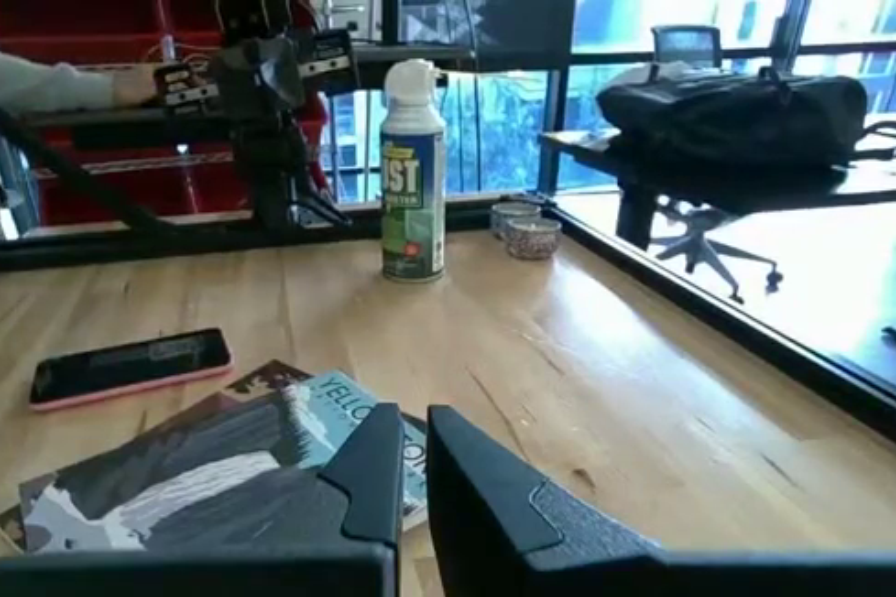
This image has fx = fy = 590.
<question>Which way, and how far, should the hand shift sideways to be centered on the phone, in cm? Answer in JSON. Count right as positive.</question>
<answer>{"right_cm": -22.4}</answer>
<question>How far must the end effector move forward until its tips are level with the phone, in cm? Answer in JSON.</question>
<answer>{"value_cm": 33.0}</answer>
